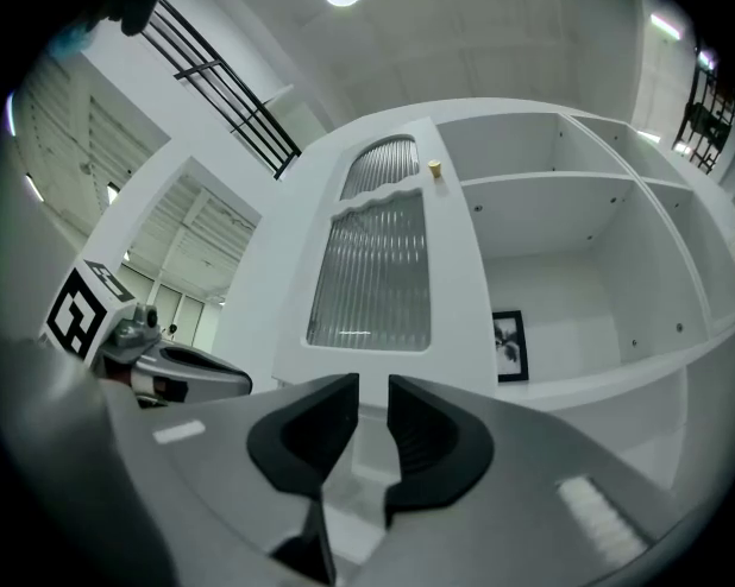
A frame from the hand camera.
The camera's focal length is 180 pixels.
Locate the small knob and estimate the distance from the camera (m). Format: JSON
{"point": [434, 170], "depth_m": 0.240}
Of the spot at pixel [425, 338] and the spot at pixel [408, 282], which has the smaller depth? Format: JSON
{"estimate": "spot at pixel [425, 338]"}
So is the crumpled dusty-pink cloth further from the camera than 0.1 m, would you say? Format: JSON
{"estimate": null}
